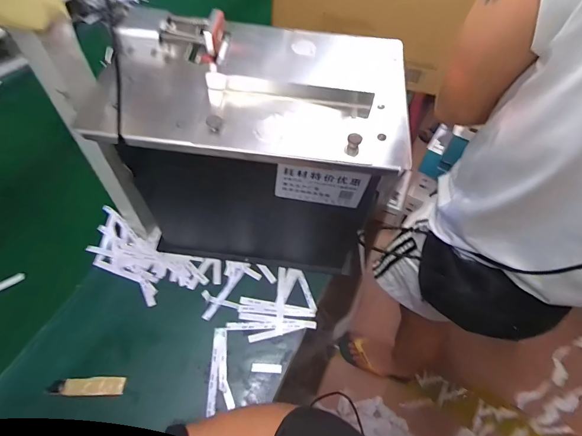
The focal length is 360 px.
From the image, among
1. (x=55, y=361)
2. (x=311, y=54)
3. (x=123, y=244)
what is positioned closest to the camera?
(x=311, y=54)

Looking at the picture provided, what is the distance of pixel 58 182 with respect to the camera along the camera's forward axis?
66.6cm

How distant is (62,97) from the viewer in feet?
1.242

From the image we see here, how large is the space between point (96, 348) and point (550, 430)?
4.506ft

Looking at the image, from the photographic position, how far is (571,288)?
43.3 centimetres

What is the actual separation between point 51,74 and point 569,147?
496mm

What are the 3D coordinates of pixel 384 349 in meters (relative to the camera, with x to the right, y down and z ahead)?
(0.318, 0.450, 1.217)

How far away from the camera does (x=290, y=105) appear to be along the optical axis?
0.379 metres

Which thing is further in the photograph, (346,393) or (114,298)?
(346,393)

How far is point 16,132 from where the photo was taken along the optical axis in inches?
35.32

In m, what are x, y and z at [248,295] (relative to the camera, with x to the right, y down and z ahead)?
(-0.068, 0.125, 0.571)

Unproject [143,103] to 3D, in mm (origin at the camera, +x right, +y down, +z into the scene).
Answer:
(-167, -130, 404)

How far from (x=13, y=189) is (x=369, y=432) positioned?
1.083 m

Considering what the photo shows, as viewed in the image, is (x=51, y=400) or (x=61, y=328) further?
(x=61, y=328)

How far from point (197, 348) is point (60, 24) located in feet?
1.397

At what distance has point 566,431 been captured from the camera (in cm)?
111.1

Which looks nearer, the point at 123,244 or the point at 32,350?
the point at 32,350

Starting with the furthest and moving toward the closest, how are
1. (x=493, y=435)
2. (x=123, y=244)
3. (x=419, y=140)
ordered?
(x=419, y=140) > (x=493, y=435) > (x=123, y=244)

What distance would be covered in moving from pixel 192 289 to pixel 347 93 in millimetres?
382

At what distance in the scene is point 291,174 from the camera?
39.9cm

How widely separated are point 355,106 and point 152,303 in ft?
1.373

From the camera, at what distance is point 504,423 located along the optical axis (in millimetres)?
1140

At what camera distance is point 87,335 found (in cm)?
52.7
